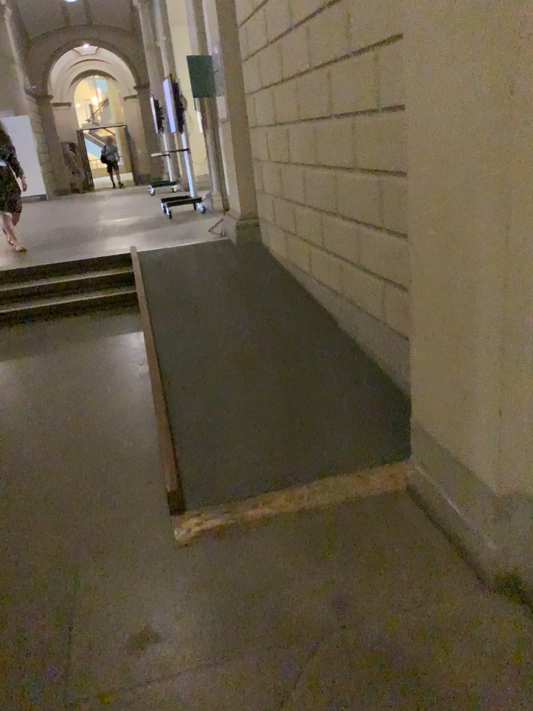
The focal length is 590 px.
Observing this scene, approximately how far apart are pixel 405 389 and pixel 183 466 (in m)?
1.18

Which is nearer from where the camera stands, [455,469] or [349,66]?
[455,469]

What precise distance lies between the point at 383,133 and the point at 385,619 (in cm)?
206

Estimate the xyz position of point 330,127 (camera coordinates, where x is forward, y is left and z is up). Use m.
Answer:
(3.41, -0.38, 1.27)

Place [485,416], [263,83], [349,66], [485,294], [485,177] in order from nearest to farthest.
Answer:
[485,177]
[485,294]
[485,416]
[349,66]
[263,83]

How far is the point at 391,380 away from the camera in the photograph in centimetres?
314

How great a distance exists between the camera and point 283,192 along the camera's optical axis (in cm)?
469

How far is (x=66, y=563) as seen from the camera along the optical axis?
2.18 m

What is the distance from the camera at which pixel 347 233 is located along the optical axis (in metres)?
3.50

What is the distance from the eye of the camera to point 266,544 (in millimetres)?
2172

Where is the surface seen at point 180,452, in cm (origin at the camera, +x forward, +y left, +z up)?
(275, 40, -49)

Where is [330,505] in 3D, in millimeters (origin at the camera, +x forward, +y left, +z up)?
(2334, -258, -625)

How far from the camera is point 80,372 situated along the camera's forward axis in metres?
4.05

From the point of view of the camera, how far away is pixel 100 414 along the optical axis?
3398mm

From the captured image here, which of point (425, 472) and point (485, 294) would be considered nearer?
point (485, 294)

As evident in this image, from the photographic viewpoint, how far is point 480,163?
1.53m

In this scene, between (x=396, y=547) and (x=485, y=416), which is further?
(x=396, y=547)

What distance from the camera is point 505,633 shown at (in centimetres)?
169

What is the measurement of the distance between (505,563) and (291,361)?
1.86 m

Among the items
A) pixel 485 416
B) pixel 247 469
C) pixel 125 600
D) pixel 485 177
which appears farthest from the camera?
pixel 247 469

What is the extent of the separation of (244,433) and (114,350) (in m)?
1.91

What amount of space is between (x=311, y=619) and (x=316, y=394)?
145 centimetres

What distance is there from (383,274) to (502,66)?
174cm
